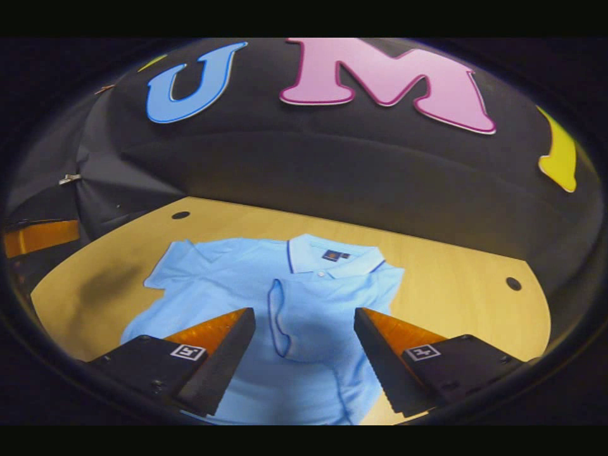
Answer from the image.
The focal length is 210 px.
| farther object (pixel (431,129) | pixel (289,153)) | pixel (289,153) |
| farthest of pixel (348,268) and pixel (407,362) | pixel (348,268) |
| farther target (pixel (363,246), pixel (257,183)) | pixel (257,183) |
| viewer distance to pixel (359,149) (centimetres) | 33.0 |
